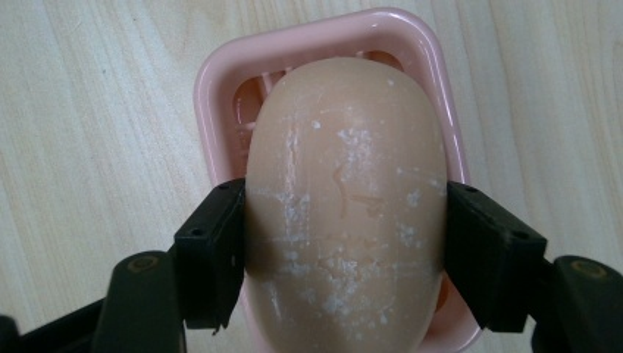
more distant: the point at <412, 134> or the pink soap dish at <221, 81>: pink soap dish at <221, 81>
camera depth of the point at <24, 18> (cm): 13.4
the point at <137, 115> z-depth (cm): 13.7
